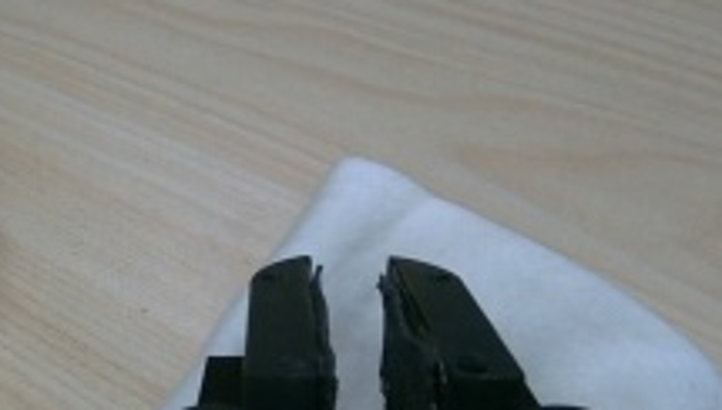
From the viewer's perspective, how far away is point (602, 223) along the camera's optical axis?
0.178 m

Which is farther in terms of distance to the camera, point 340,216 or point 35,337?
point 35,337

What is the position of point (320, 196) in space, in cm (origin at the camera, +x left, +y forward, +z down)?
(0.8, 13.5, -0.1)

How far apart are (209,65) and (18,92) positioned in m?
0.058

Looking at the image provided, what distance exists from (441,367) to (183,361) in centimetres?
9.4

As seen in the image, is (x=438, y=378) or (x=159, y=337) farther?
(x=159, y=337)

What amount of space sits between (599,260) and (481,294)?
0.049m

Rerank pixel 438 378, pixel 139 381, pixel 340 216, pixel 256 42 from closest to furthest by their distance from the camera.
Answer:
pixel 438 378 < pixel 340 216 < pixel 139 381 < pixel 256 42

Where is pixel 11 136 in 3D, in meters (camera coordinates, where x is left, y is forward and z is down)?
(0.099, 0.199, -0.020)

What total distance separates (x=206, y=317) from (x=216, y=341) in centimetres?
1.3

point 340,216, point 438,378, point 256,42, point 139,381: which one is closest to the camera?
point 438,378

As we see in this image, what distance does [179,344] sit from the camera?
0.513 feet

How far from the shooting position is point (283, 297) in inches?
3.38

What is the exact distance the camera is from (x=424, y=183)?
18.6 cm

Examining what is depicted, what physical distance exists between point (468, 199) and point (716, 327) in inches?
2.37

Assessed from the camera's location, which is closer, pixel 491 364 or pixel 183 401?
pixel 491 364

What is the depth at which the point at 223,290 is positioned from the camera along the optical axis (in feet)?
0.542

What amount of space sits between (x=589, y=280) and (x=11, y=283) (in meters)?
0.129

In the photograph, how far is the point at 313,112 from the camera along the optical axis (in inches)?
8.02

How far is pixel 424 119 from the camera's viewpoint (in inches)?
7.92

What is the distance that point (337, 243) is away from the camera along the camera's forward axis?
12.2 centimetres

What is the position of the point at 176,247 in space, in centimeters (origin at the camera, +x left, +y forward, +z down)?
(4.5, 17.4, 1.0)

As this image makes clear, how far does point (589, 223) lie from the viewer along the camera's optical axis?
17.8 cm
